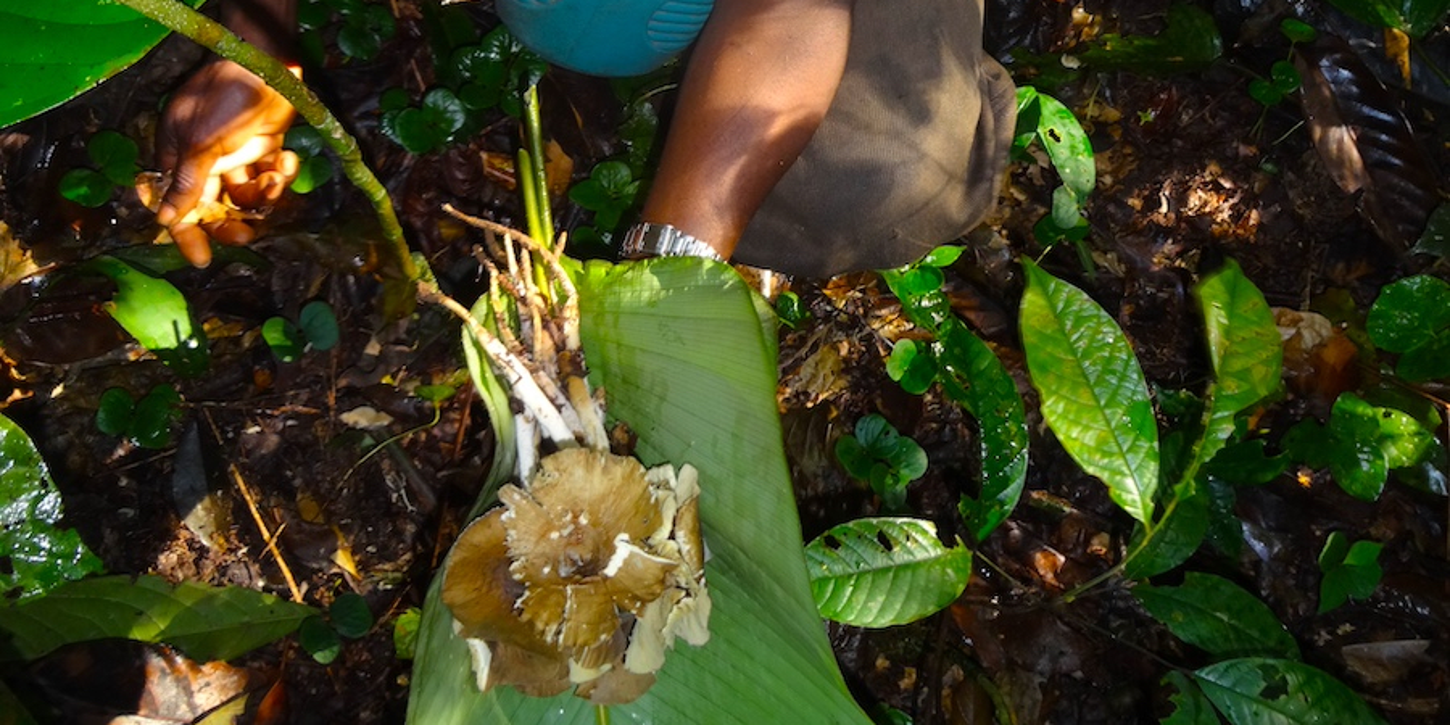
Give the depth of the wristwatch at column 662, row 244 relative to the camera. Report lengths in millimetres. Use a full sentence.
The range from the camera to the wristwatch at column 662, row 244 is 641 mm.
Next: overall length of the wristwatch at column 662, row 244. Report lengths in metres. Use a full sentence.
The span of the wristwatch at column 662, row 244 along its longest direction is 0.063 m.
